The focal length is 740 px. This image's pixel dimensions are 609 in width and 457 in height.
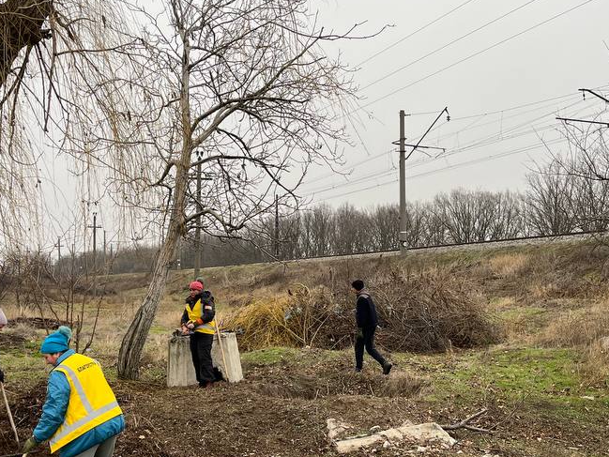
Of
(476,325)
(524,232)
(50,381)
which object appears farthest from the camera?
(524,232)

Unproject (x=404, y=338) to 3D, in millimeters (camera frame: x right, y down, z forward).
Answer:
(2206, 2416, 16110)

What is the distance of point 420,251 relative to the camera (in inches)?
1246

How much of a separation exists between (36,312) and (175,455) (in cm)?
2164

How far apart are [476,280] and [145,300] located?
616 inches

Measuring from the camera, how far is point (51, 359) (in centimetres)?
1414

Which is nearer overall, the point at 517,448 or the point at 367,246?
the point at 517,448

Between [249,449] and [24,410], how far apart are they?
268cm

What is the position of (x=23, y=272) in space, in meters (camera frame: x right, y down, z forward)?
(-2.70, 0.44, 7.26)

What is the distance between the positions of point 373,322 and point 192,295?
2968 mm

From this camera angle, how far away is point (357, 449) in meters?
7.34

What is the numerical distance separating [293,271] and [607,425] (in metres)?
22.9

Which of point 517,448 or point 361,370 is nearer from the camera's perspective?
point 517,448

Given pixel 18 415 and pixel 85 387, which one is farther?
pixel 18 415

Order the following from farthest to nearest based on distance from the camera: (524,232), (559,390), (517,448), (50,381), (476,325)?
(524,232), (476,325), (559,390), (517,448), (50,381)

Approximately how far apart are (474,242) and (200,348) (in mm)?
21311

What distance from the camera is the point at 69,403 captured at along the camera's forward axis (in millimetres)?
4901

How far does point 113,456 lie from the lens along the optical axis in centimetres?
604

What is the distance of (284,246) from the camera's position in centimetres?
1292

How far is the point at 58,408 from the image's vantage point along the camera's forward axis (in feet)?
15.9

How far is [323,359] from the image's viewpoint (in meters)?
13.8

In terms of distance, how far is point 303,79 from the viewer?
9714 millimetres

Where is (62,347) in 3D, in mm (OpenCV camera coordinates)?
(-1653, 822, 5114)
